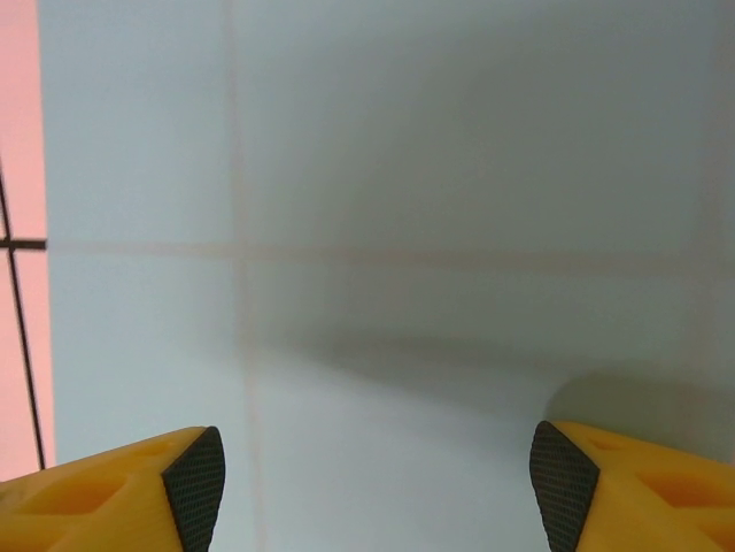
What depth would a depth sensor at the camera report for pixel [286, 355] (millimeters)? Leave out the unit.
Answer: 117
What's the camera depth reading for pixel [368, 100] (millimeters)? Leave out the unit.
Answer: 98
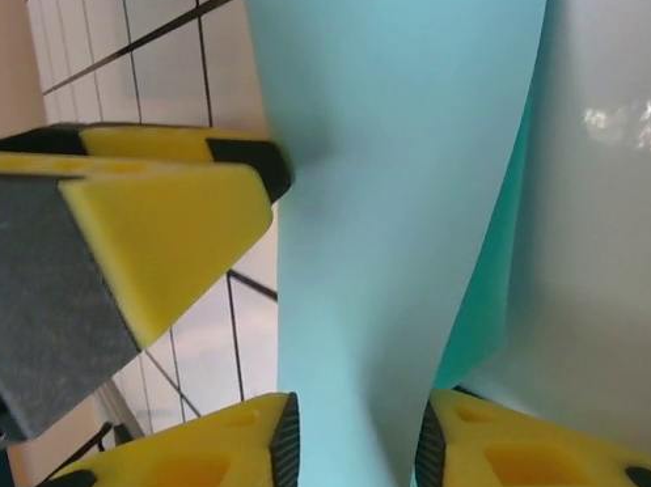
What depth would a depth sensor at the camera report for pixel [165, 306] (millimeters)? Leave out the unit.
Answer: 103
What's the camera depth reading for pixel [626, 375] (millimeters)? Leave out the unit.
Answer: 79
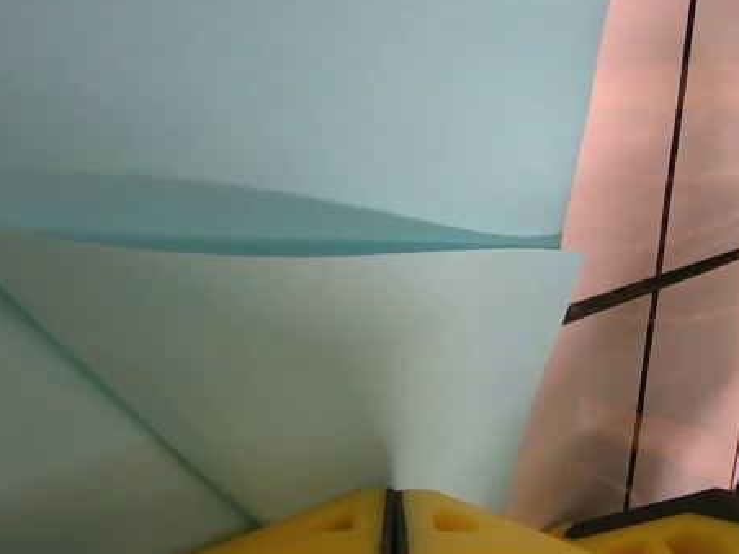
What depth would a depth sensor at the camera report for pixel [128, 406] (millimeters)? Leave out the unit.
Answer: 67
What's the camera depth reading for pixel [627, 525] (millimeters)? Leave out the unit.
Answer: 131
